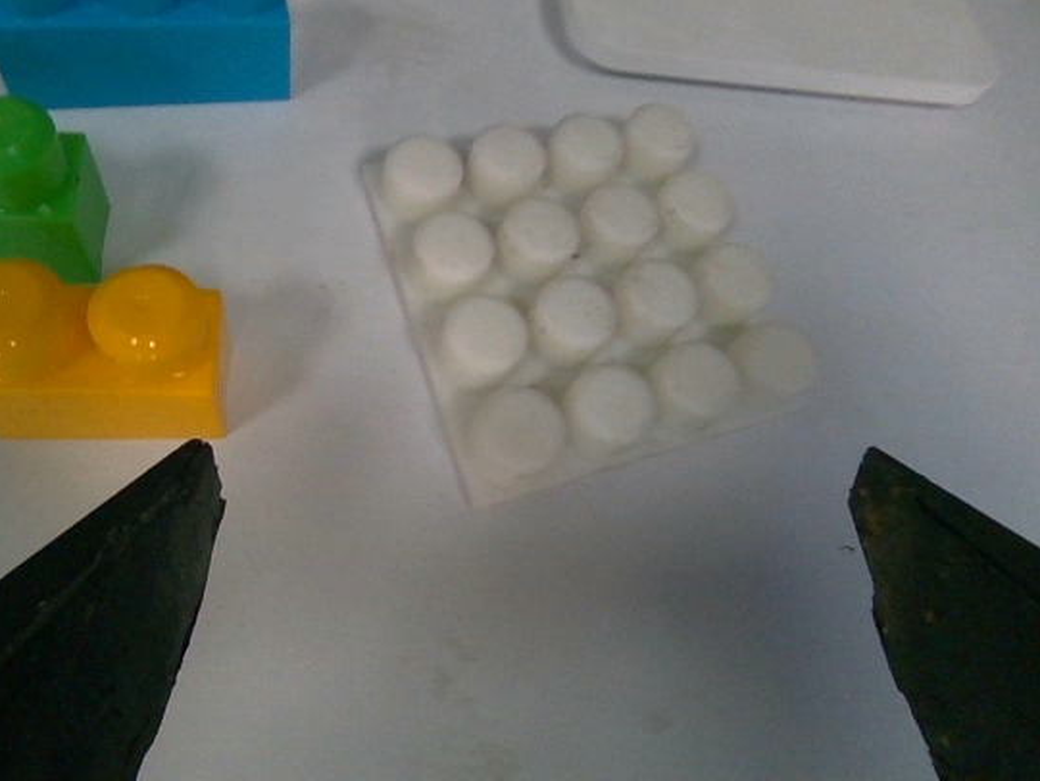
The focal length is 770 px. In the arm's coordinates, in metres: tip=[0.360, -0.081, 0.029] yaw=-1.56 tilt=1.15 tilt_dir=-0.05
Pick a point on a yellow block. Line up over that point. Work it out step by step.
Yellow block: at (89, 351)
Spot straight below the gripper: (406, 686)
Gap right in the image: about -0.088 m
Gap up in the image: about 0.061 m
Image right, in the arm's axes = (cos(yaw), sin(yaw)) = (cos(-1.56), sin(-1.56)) = (0.011, -1.000)
Image up, in the arm's axes = (-sin(yaw), cos(yaw)) = (1.000, 0.011)
Move = gap right * image right + gap up * image up = -0.088 * (0.011, -1.000) + 0.061 * (1.000, 0.011) = (0.060, 0.089) m
Goal = tip + move = (0.360, -0.081) + (0.060, 0.089) = (0.420, 0.008) m
Distance to move = sqrt(0.060^2 + 0.089^2) = 0.107 m
Lined up already (within 0.02 m)? 0.107 >= 0.02, so no
